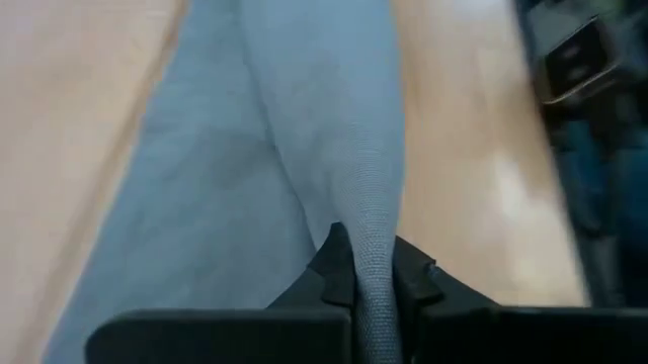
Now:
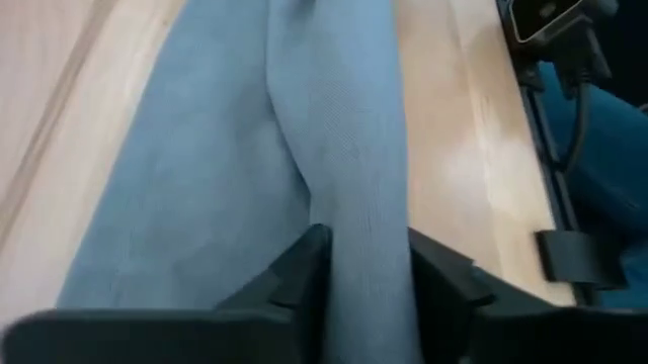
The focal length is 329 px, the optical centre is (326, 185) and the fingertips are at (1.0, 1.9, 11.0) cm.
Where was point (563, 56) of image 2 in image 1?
[595, 120]
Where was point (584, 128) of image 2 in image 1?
[618, 195]
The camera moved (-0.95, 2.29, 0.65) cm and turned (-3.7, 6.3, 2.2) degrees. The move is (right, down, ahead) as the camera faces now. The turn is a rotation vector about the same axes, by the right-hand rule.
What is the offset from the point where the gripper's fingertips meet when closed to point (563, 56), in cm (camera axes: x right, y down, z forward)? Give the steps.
Match in image 1: (595, 120)
Lens distortion: small
With the camera's turn undone = (595, 120) rotated by (3.7, -6.3, -2.2) degrees = (540, 95)
Disparity in y = 95 - 56 = 39 px
Pixels from centre = 95 - 185 = -90 px
Depth = (focal length * move down - pixels from centre * move ahead) / disparity = (329 * 2.29 - (-90) * 0.65) / 39 = (753.41 - (-58.5)) / 39 = 811.91 / 39 = 20.8 cm
Right of the camera ~ 15.2 cm
Down from the camera ~ -8.3 cm
From the fingertips = (right, down, depth) - fingertips = (15.2, -8.3, 20.8) - (1.0, 1.9, 11.0) = (14.2, -10.2, 9.8) cm
Is that point where the fingertips would close? no
